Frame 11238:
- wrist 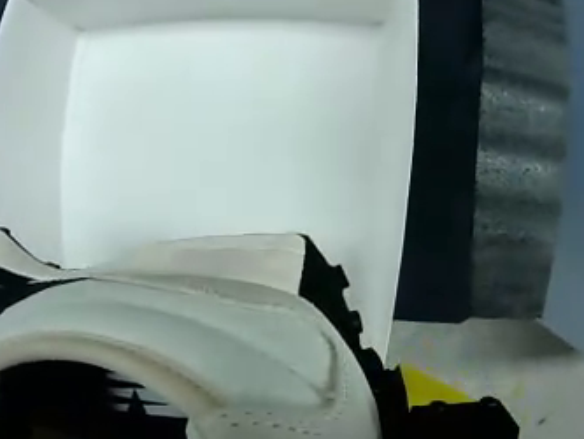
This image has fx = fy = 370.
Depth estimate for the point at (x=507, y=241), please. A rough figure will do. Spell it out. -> thirty-seven centimetres
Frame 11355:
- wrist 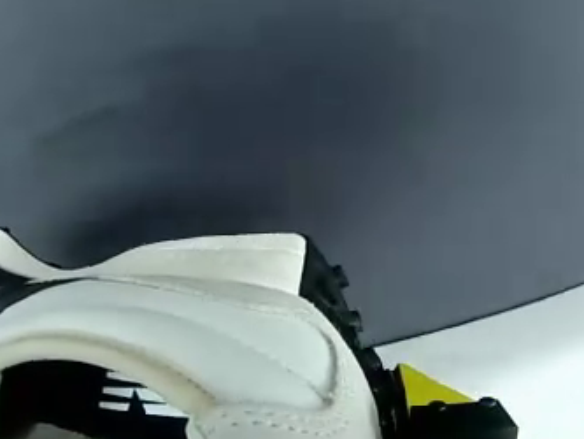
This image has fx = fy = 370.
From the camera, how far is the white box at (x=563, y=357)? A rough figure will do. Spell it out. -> twenty-four centimetres
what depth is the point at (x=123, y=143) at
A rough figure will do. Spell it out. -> thirty-six centimetres
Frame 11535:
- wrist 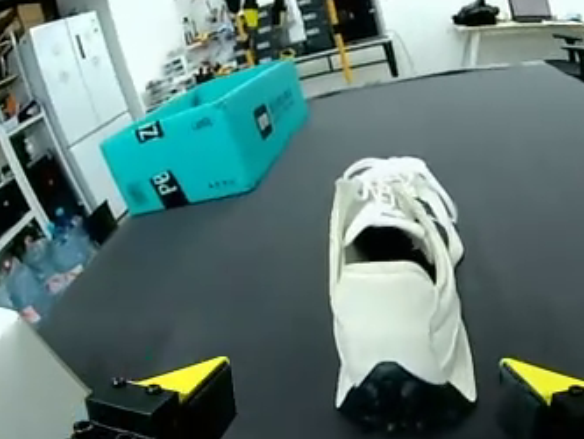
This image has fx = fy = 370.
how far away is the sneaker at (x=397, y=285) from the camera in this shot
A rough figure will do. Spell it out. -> seventeen centimetres
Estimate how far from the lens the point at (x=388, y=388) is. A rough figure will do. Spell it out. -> seventeen centimetres
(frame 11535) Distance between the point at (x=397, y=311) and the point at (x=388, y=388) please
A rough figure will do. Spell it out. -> four centimetres
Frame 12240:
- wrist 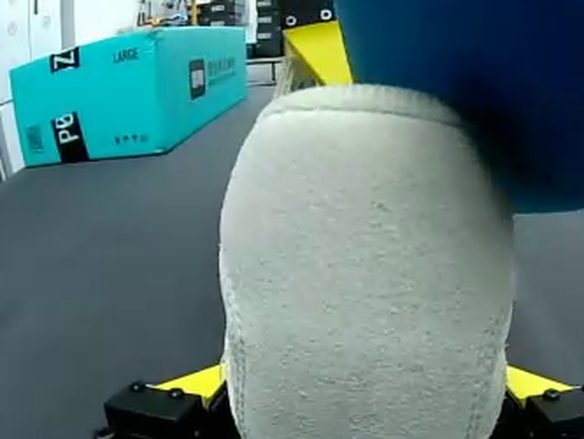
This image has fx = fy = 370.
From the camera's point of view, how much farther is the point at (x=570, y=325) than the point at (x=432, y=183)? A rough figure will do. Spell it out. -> nine centimetres
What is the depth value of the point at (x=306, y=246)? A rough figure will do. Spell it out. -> six centimetres
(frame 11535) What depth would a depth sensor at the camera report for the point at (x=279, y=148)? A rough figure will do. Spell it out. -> seventy-one centimetres
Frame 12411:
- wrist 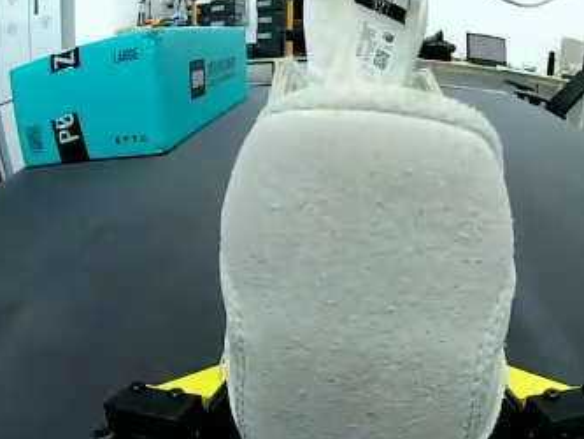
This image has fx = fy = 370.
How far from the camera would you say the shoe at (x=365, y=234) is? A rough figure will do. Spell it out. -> six centimetres
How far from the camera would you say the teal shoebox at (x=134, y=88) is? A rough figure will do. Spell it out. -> forty-one centimetres
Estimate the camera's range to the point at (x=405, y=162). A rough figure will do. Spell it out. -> six centimetres
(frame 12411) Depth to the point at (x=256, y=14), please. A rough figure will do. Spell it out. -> two hundred fifty-seven centimetres
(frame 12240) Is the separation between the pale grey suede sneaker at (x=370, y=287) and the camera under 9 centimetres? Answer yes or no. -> yes
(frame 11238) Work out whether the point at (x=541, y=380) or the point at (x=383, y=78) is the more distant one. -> the point at (x=541, y=380)
